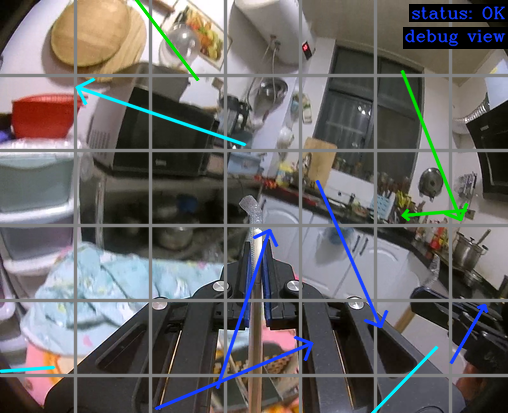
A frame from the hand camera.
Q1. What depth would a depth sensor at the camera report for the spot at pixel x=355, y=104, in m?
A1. approx. 1.8 meters

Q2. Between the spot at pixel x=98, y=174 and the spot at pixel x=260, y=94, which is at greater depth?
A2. the spot at pixel x=260, y=94

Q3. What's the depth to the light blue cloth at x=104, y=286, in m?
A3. approx. 0.3 meters

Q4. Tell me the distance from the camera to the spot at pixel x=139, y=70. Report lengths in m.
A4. approx. 0.4 meters

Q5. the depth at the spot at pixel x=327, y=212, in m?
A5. approx. 1.3 meters

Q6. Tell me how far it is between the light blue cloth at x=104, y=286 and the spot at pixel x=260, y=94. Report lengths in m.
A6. approx. 1.8 meters

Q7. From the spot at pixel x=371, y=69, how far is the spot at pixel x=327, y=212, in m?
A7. approx. 1.9 meters

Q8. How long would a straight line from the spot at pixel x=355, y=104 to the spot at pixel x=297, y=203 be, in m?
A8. approx. 1.4 meters

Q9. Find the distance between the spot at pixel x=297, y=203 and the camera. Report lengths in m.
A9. approx. 1.4 meters

